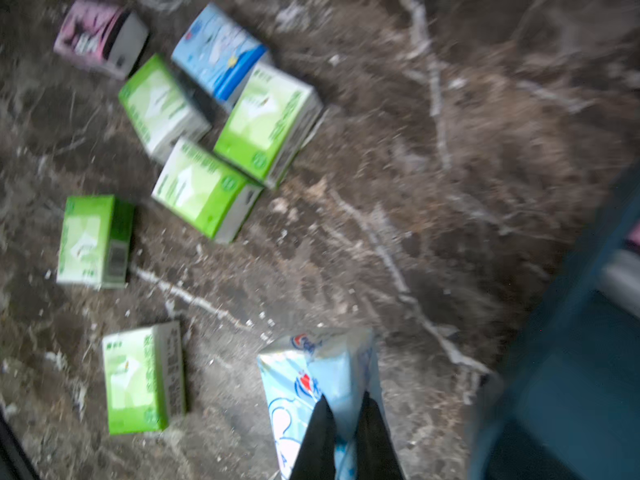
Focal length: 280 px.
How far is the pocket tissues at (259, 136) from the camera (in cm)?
19.9
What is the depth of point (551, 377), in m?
0.17
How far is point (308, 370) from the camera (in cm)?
9.5
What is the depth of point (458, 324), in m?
0.19
